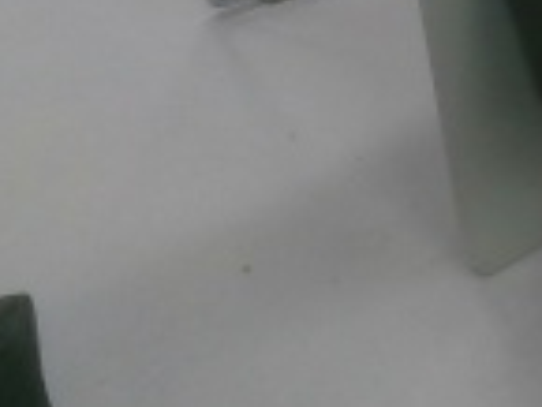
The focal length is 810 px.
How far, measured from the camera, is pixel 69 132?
236 millimetres

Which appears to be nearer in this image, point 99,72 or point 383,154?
point 383,154

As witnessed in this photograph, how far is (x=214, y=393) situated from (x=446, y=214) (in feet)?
0.250

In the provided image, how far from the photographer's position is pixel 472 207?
0.178m

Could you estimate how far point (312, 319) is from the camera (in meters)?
0.180

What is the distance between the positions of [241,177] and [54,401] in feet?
0.259

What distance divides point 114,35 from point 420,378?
0.542ft

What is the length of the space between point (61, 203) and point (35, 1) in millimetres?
112

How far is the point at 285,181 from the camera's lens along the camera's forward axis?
216 millimetres

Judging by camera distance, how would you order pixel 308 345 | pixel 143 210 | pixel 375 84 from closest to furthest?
pixel 308 345
pixel 143 210
pixel 375 84

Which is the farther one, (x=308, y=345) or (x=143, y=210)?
(x=143, y=210)

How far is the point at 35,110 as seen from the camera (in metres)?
0.245

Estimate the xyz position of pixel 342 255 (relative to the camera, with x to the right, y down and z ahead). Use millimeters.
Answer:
(17, 13, 194)

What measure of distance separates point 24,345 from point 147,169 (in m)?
0.135

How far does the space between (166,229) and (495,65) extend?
0.288ft

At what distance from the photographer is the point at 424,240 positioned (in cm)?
19.7

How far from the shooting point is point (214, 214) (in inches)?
8.16

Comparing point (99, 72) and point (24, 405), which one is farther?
point (99, 72)

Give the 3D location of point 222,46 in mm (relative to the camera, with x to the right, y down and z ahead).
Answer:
(-15, -50, 269)

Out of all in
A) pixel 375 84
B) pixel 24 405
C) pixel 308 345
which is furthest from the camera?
pixel 375 84

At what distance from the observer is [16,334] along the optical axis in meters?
0.088

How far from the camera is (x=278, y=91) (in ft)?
0.813

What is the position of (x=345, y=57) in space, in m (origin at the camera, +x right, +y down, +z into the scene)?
(0.024, -0.046, 0.260)
